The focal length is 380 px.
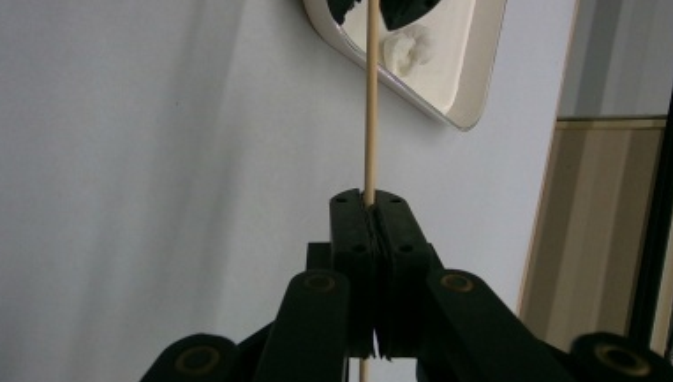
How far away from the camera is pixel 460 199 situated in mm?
268

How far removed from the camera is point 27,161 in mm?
89

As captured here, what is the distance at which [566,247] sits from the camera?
1.25 m

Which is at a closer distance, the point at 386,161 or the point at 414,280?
the point at 414,280

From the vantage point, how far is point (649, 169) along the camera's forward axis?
1.14m

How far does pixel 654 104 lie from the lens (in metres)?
1.16

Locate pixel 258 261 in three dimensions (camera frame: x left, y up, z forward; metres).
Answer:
(0.030, -0.027, 0.144)

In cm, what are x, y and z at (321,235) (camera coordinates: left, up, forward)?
(0.7, -1.9, 16.9)

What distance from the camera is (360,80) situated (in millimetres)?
176

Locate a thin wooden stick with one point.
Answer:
(369,99)

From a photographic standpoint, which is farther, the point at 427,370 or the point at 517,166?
the point at 517,166

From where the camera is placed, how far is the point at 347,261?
0.237 ft

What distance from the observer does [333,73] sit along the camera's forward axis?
0.16 m

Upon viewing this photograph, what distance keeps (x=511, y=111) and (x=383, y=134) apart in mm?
182

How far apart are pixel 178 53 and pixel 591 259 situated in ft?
4.61

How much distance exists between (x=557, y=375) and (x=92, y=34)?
120mm

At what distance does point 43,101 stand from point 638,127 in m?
1.49

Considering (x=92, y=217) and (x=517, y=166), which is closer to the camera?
(x=92, y=217)
